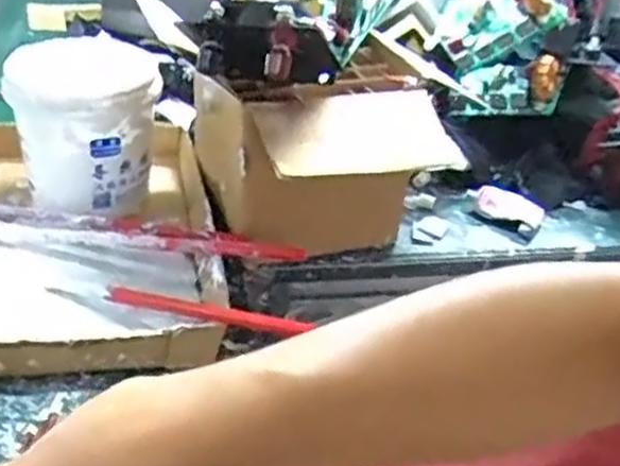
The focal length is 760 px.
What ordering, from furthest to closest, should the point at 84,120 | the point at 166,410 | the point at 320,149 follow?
the point at 84,120, the point at 320,149, the point at 166,410

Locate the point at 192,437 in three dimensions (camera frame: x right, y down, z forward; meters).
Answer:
(-0.042, 0.074, 0.270)

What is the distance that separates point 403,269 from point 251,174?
16.2 centimetres

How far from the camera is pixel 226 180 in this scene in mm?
618

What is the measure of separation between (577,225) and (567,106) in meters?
0.124

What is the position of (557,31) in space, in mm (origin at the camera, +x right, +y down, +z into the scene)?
(226, -184, 731)

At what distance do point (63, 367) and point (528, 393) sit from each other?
306mm

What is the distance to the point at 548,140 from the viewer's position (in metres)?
0.751

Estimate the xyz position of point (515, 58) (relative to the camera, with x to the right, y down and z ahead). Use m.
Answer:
(0.196, -0.166, 0.760)

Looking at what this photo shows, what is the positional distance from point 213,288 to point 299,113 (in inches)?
5.50

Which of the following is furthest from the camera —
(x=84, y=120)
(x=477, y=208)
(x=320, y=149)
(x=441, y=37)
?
(x=441, y=37)

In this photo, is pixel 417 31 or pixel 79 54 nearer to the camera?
pixel 79 54

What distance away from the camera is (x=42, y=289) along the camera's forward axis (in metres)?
0.561

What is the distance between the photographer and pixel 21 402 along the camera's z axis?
47.3 centimetres

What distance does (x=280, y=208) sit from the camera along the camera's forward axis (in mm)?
604

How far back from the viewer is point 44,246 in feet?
1.979

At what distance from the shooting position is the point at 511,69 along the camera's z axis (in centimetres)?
79.1

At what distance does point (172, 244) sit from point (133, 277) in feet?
0.138

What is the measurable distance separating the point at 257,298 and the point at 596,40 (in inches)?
16.84

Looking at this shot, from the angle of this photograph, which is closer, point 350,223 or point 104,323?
point 104,323

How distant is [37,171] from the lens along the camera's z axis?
635 mm

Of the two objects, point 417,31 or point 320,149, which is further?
point 417,31

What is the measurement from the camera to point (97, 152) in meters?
0.616
